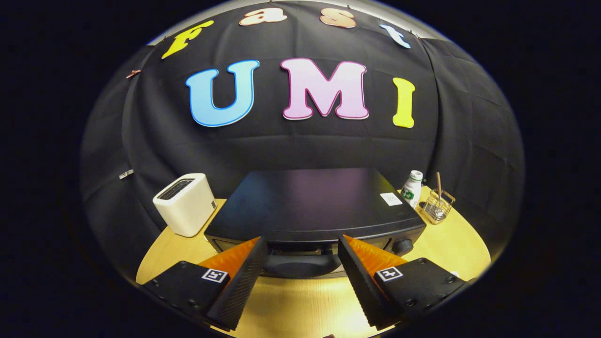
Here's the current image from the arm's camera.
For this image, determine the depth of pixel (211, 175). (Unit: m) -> That's 0.630 meters.
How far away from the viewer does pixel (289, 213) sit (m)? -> Estimated at 0.218 meters.
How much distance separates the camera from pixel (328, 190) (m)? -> I'd say 0.277 meters.
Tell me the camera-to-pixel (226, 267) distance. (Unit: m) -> Pixel (226, 267) sits about 0.078 meters away.
